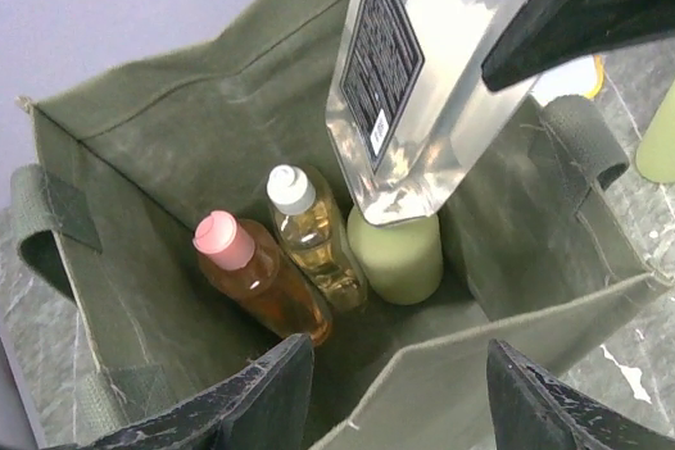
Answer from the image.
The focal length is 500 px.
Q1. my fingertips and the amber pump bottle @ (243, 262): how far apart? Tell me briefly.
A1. About 0.225 m.

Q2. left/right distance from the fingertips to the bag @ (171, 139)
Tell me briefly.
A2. From here, 0.146 m left.

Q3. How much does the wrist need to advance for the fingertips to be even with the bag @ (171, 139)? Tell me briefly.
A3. About 0.183 m.

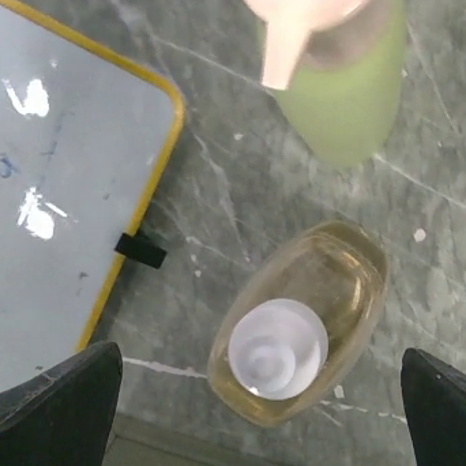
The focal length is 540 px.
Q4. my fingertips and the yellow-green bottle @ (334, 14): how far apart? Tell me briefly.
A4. About 0.101 m.

